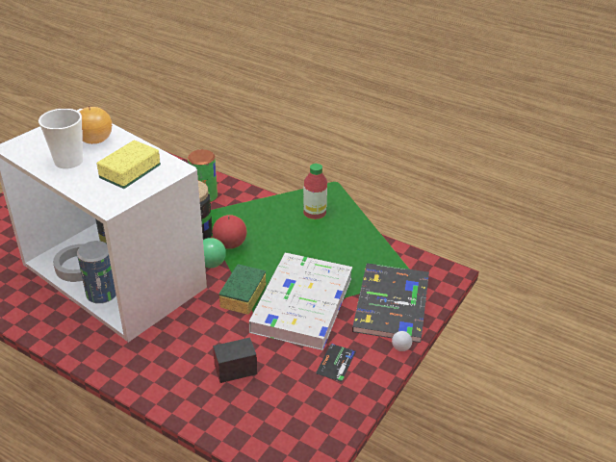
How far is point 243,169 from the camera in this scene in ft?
10.77

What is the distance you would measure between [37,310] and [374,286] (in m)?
0.71

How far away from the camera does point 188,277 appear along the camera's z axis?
1594 mm

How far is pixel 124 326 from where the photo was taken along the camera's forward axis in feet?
4.93

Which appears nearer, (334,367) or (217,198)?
(334,367)

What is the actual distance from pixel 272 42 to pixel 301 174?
133.9 centimetres

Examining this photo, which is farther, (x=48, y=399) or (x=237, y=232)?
(x=48, y=399)

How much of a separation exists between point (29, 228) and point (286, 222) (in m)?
0.58

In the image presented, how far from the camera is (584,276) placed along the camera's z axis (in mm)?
2774

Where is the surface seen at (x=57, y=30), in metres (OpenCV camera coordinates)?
(-1.437, -1.150, 4.384)

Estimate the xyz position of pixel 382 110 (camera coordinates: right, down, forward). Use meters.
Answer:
(0.363, -0.587, 3.720)

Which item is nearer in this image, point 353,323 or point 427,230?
point 353,323

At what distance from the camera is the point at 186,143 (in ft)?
11.29

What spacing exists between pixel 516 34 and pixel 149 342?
358.6 cm

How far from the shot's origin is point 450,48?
4293mm

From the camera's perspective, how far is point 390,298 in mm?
1619

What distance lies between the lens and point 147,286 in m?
1.50
